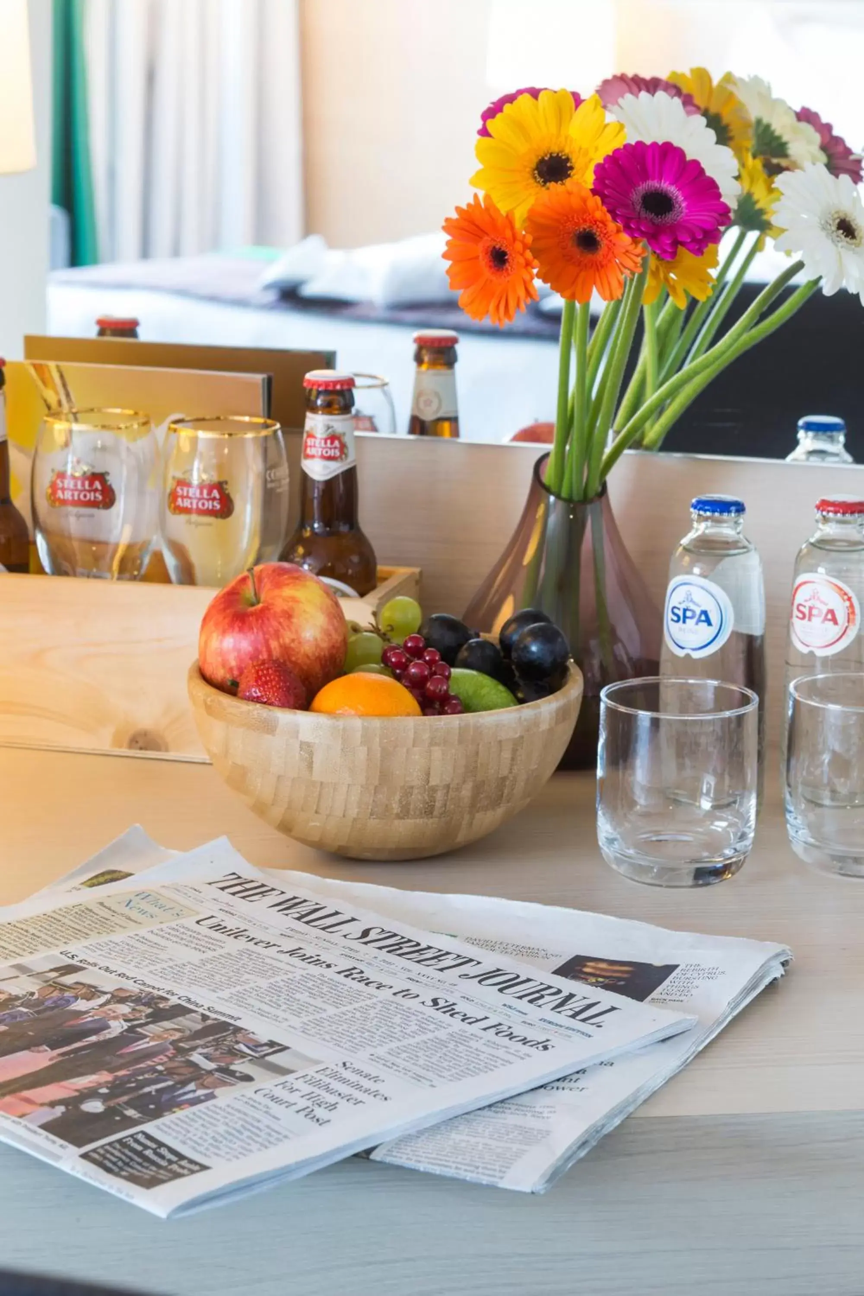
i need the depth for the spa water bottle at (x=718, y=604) 117.5 cm
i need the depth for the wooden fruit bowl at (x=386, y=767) 107.0 cm
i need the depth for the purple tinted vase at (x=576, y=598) 123.9 cm
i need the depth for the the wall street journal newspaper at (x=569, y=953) 99.1 cm
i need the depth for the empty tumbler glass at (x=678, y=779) 110.4 cm
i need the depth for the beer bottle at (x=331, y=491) 127.4 cm
